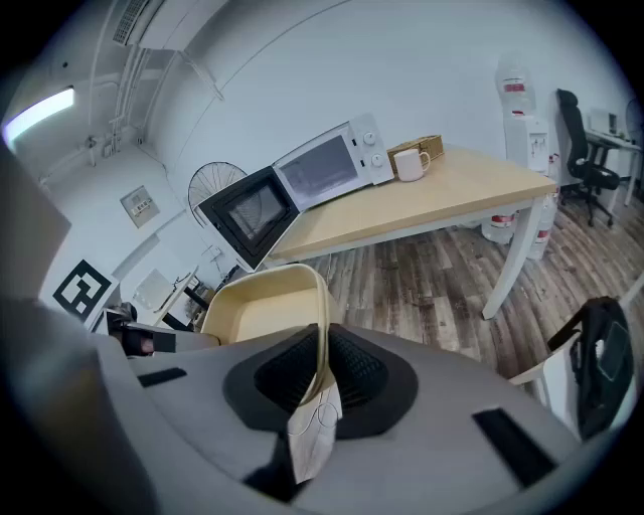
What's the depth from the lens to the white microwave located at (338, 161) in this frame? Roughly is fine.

Somewhere near 546 mm.

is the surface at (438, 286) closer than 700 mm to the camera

No.

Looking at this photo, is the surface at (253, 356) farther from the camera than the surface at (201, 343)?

No.

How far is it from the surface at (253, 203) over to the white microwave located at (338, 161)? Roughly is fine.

Around 363 mm.

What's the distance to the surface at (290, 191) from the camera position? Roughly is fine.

Its depth is about 643 mm.

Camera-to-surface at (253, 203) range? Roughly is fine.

Its depth is about 485 mm.

